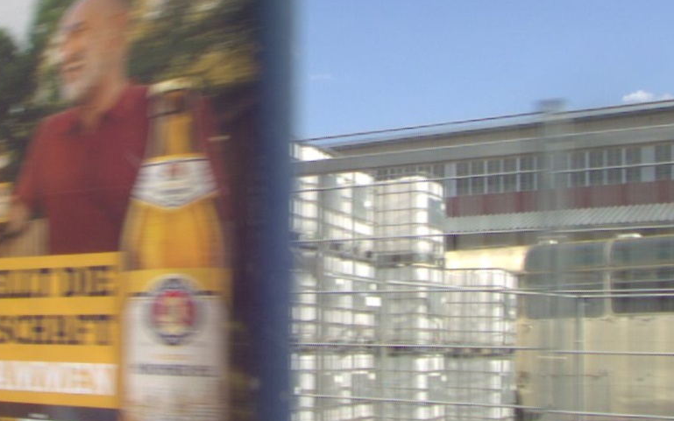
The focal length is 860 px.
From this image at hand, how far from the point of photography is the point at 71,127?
397 cm

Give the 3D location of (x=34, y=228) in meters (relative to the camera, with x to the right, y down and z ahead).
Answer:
(-1.45, 0.07, 4.00)

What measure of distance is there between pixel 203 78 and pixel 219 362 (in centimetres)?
117

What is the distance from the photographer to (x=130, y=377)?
12.1 ft

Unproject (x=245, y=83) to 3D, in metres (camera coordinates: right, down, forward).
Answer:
(-0.38, -0.50, 3.57)

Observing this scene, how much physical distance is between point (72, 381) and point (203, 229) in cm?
99

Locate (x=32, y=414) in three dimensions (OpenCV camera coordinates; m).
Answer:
(-1.44, 0.92, 3.87)

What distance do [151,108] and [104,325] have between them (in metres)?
0.96

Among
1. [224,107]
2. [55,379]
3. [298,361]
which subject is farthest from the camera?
[55,379]

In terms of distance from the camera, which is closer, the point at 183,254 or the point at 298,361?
the point at 298,361

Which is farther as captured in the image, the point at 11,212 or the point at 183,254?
the point at 11,212

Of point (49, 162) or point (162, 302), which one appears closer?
point (162, 302)

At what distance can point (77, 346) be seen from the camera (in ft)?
12.6

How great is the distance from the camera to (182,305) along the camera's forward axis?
144 inches

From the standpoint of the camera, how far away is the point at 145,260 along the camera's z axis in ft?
12.2

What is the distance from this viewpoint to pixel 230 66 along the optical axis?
3680 mm

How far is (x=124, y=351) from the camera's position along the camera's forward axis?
371 cm

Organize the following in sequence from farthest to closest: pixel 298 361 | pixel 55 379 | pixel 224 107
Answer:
1. pixel 55 379
2. pixel 224 107
3. pixel 298 361

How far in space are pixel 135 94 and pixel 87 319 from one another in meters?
1.01

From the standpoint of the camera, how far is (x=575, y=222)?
3156 mm

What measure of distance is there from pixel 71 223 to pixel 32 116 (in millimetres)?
575

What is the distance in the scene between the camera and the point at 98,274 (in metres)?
3.83

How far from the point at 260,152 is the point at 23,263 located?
1.43m
